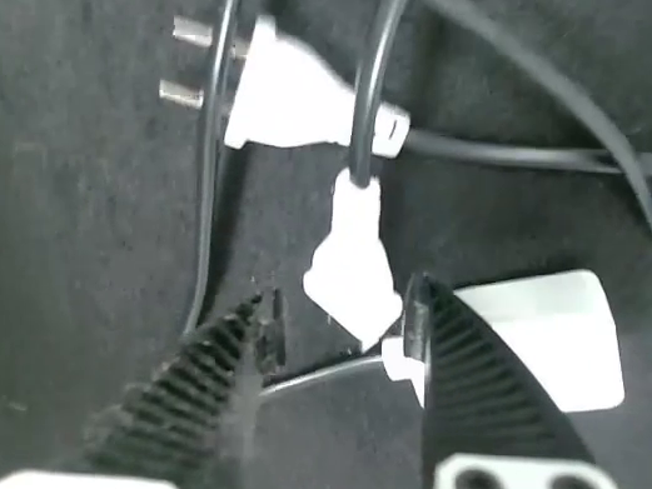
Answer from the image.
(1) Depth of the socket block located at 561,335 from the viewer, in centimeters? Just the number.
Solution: 13.3
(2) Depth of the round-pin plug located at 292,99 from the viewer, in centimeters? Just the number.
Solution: 11.6
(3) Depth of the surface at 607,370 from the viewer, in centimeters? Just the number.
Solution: 13.5
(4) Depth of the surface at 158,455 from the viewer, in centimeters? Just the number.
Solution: 8.6
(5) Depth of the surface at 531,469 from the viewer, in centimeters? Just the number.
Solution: 7.7
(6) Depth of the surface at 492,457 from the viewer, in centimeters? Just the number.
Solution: 8.2
